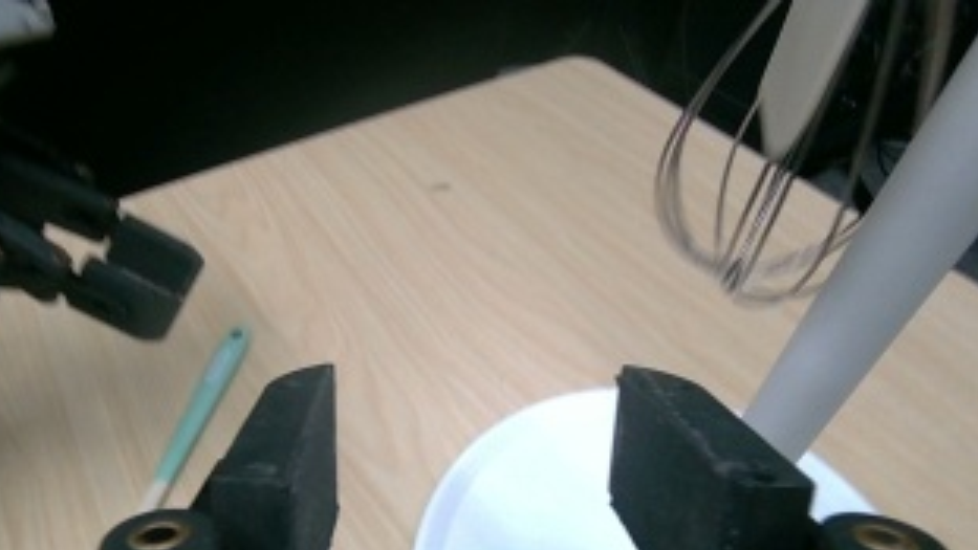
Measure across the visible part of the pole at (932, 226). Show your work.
True span ≈ 1.9 cm
Opposite edges: (880, 192), (967, 249)
Span in the image = √((967 - 880)² + (249 - 192)²) = 104 px
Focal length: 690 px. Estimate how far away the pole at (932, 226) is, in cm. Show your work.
Distance = focal length × true span / span in the image = 690 × 1.9 / 104 = 12.6 cm
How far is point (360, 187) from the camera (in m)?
0.49
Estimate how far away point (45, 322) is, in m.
0.40
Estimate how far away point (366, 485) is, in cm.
32.7
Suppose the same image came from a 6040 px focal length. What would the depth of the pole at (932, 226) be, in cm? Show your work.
Distance = focal length × true span / span in the image = 6040 × 1.9 / 104 = 110.3 cm
